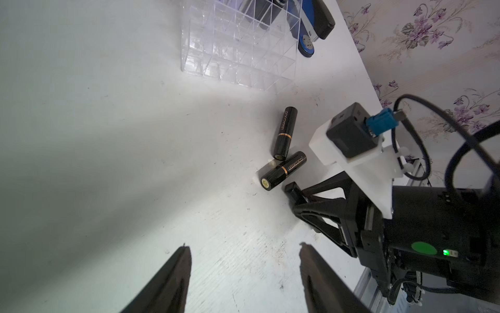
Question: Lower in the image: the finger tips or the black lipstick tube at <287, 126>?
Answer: The finger tips.

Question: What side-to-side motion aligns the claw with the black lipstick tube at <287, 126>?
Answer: Right by 58 millimetres.

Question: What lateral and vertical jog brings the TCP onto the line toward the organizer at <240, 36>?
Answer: Left by 9 millimetres, up by 117 millimetres.

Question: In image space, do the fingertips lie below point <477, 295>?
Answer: No.

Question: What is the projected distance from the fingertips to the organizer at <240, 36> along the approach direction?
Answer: 244 millimetres.

